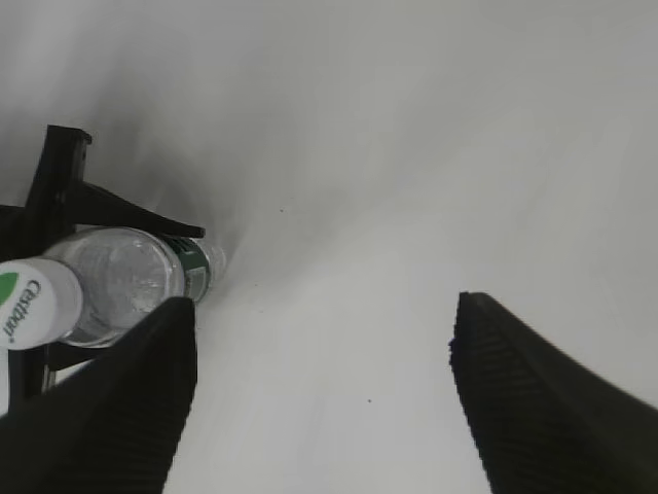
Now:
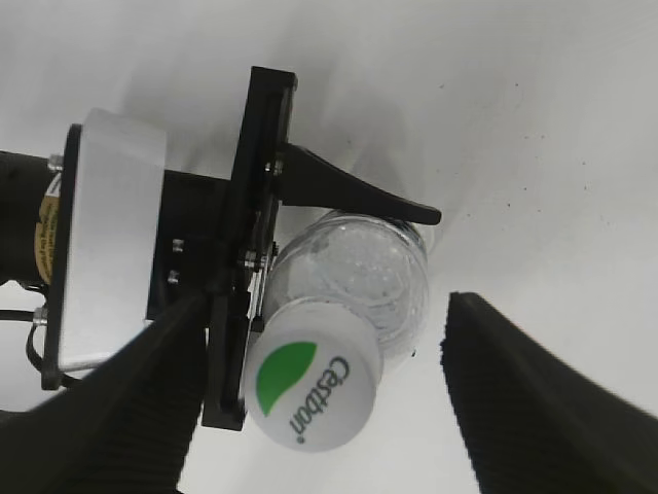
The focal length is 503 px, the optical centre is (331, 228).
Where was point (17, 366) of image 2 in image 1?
out of view
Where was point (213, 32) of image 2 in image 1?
[40, 107]
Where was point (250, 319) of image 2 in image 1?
hidden
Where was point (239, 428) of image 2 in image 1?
hidden
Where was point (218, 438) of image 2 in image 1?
hidden
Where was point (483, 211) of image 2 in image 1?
[260, 228]
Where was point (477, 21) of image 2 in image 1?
[238, 90]
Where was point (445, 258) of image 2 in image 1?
[237, 268]
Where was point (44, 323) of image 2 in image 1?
out of view
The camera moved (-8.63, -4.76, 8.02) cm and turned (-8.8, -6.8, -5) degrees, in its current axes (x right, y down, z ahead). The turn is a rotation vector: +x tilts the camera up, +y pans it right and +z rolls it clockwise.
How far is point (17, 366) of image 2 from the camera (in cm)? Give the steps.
Same point in image 1: out of view, so can't triangulate
Depth ≈ 34.4 cm
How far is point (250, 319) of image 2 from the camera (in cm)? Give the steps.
Same point in image 1: hidden, so can't triangulate
Depth ≈ 23.2 cm
